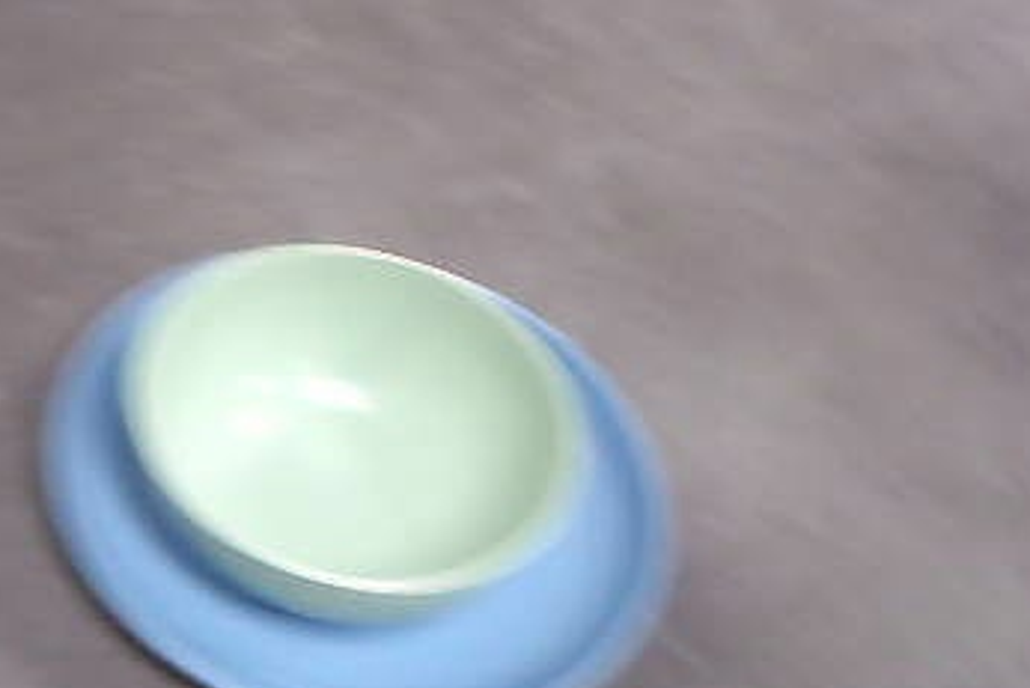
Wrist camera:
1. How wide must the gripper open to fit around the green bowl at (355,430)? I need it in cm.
around 13.7cm
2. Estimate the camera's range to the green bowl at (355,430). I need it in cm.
around 46.5cm
